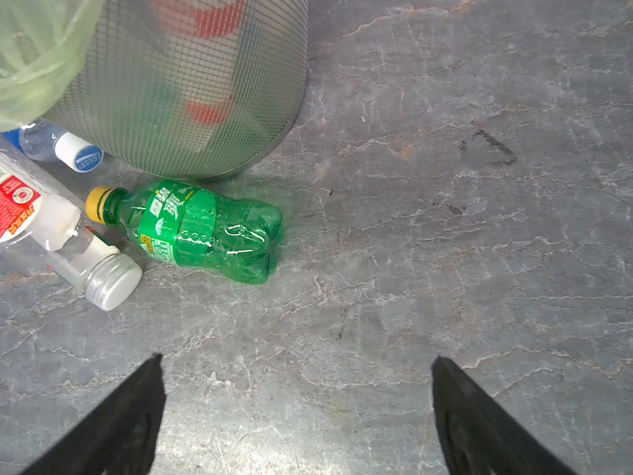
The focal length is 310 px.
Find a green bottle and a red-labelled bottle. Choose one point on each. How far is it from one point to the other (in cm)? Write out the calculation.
Green bottle: pixel (204, 229), depth ~ 22.6 cm
Red-labelled bottle: pixel (7, 206), depth ~ 23.7 cm
Gap in the image plane ~ 15.4 cm
Depth gap = 23.7 - 22.6 = 1.1 cm
Distance = sqrt(gap in the image plane**2 + depth gap**2) = sqrt(15.4**2 + 1.1**2) = 15.4 cm
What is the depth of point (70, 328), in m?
0.28
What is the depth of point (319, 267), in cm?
27.1
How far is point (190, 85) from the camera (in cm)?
17.0
